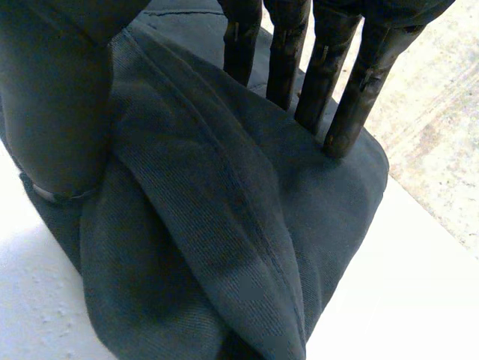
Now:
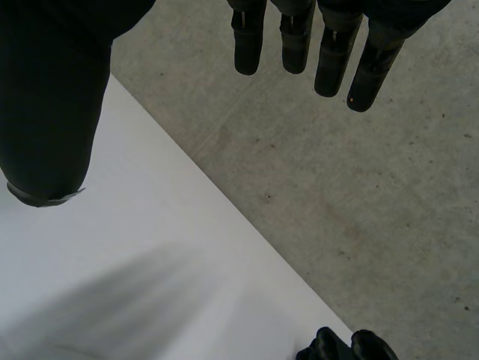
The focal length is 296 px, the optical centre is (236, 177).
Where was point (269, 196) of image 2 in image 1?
out of view
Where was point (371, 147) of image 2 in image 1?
out of view
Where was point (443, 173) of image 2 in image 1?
out of view
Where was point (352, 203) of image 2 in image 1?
out of view
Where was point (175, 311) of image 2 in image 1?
out of view
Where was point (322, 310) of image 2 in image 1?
out of view
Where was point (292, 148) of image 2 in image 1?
out of view
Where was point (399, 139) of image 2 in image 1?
out of view
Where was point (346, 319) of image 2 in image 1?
out of view
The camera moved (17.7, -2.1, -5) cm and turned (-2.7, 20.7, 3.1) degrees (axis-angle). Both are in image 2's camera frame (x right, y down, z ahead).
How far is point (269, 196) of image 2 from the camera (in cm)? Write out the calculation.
Same point in image 1: out of view, so can't triangulate
Estimated depth: about 69.2 cm
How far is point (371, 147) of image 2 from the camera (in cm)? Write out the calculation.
Same point in image 1: out of view, so can't triangulate
Estimated depth: about 61.6 cm
